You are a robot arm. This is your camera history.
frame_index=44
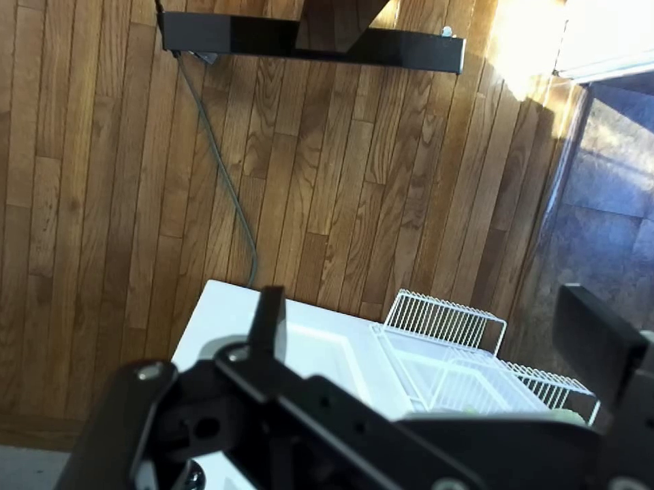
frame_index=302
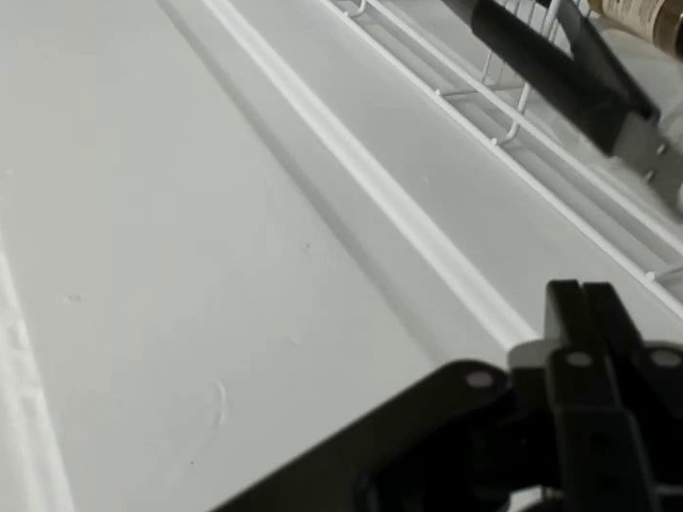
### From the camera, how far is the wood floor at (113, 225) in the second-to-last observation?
4.1 feet

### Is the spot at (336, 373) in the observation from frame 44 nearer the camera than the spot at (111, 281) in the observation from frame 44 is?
yes

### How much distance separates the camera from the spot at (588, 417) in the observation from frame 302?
0.3 feet

